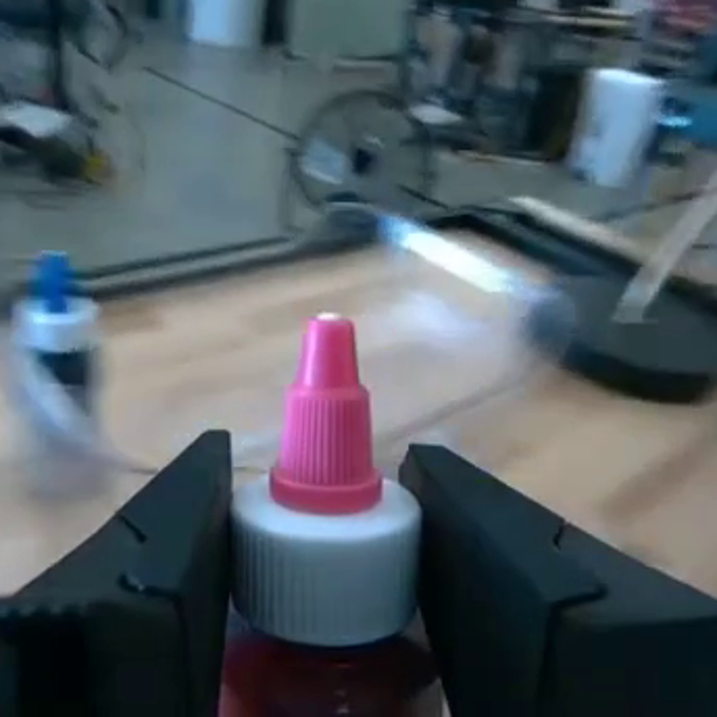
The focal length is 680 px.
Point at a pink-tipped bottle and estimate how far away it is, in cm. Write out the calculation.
Location: (326, 520)
Edge pixels: (232, 515), (419, 515)
Span in pixels = 419 - 232 = 187 px
Actual span: about 2.5 cm
Depth = focal length * actual span / span in pixels = 680 * 2.5 / 187 = 9.1 cm
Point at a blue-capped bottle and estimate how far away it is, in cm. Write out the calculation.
Location: (57, 313)
Edge pixels: (54, 381), (58, 252)
Span in pixels = sqrt((58 - 54)^2 + (381 - 252)^2) = 129 px
Actual span: about 5.4 cm
Depth = focal length * actual span / span in pixels = 680 * 5.4 / 129 = 28.5 cm
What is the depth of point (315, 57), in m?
4.763
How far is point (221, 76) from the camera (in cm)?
470.3
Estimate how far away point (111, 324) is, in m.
0.475
